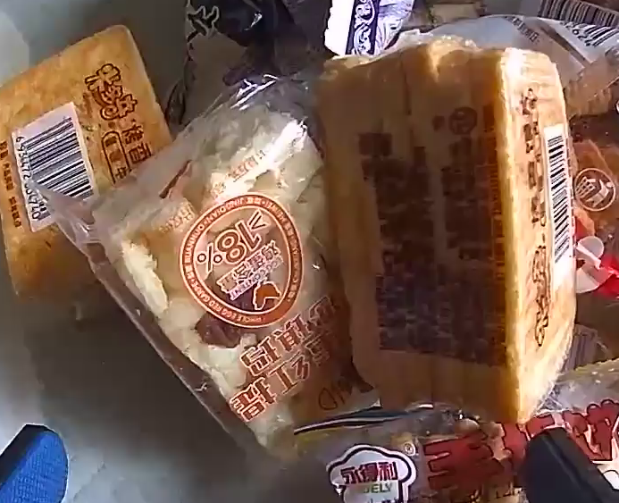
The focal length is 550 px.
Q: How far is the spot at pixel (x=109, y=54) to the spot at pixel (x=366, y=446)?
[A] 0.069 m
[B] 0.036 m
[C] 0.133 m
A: [C]
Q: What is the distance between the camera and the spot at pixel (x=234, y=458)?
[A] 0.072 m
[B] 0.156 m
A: [B]
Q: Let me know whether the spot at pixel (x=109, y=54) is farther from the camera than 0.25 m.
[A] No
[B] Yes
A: [A]
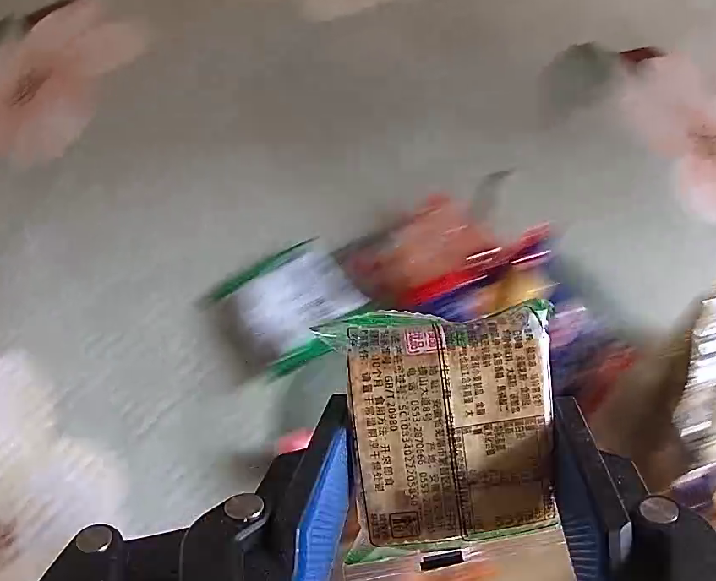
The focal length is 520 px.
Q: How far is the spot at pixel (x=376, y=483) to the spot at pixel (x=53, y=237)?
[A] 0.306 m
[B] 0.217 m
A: [A]
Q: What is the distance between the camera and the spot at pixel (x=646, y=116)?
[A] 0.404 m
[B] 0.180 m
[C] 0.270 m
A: [A]
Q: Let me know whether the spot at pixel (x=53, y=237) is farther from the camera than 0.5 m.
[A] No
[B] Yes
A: [A]
